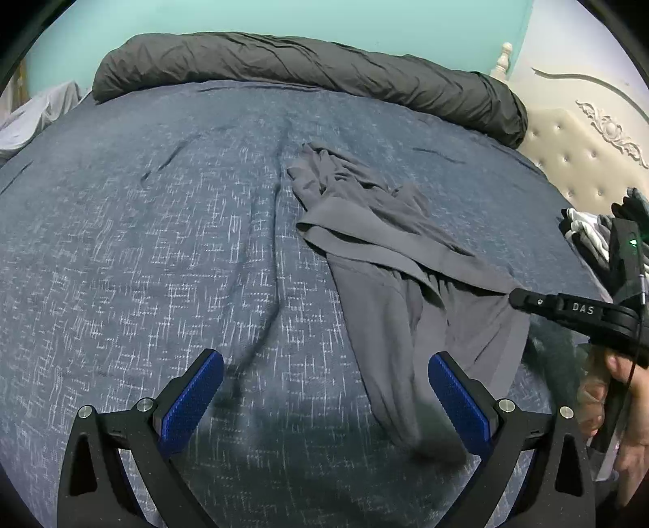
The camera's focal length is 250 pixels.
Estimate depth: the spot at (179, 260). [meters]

0.166 meters

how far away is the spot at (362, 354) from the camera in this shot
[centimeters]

15.5 centimeters

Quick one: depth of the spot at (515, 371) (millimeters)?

150 millimeters

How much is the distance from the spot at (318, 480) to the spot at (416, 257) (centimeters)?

17.5 centimeters

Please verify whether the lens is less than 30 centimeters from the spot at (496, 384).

yes

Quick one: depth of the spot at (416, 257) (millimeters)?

194 millimeters

